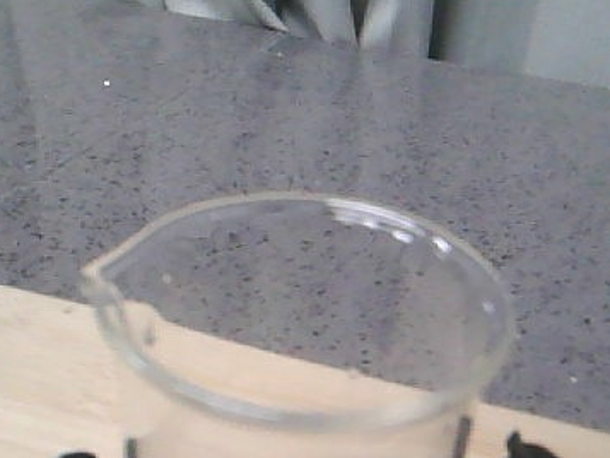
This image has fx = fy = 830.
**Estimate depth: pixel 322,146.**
34.9 cm.

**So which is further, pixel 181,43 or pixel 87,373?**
Pixel 181,43.

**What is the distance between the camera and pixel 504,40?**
48.0 cm.

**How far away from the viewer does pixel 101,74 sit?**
40.9 cm.

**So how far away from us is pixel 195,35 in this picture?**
47.9 cm.

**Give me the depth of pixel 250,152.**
33.6 cm.

